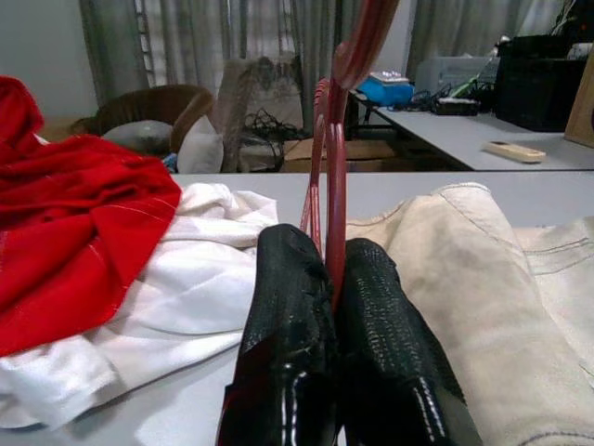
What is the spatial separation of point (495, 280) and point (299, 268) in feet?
0.694

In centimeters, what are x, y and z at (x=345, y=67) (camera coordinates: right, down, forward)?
(1.0, -2.9, 7.0)

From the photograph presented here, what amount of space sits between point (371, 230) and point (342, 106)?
1.211ft

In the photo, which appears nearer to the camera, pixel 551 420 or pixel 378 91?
pixel 551 420

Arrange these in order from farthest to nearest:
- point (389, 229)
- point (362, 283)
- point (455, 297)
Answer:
point (389, 229) > point (455, 297) > point (362, 283)

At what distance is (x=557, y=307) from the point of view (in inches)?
10.24

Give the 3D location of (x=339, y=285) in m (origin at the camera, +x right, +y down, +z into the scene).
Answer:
(0.009, 0.013, 0.075)

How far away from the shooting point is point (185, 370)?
268mm

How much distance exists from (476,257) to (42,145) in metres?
0.354

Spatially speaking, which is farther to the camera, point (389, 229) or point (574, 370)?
point (389, 229)

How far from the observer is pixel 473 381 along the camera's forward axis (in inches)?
7.27

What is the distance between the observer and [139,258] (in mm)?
273

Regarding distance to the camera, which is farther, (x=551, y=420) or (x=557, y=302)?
(x=557, y=302)

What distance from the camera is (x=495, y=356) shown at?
19.0 cm

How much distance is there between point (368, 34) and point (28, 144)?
1.089 ft

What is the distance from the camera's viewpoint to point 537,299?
0.706 feet

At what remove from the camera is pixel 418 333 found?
61 millimetres

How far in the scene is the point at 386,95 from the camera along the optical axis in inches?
56.36

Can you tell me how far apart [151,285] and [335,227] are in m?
0.235

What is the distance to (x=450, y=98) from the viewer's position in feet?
4.499

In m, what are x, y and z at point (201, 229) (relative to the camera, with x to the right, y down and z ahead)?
(-0.085, 0.009, 0.346)

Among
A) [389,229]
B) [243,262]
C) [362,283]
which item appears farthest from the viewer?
[389,229]

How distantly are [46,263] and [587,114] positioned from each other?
109.8cm
